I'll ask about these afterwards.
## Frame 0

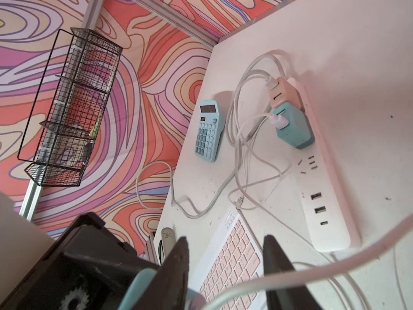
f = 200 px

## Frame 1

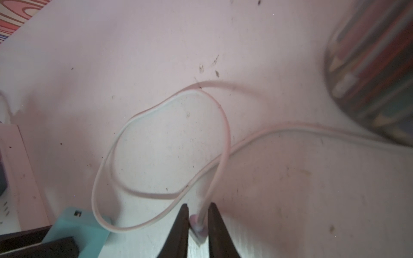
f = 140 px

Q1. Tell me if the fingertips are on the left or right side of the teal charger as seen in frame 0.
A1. left

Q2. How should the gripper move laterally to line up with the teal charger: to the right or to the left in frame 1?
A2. left

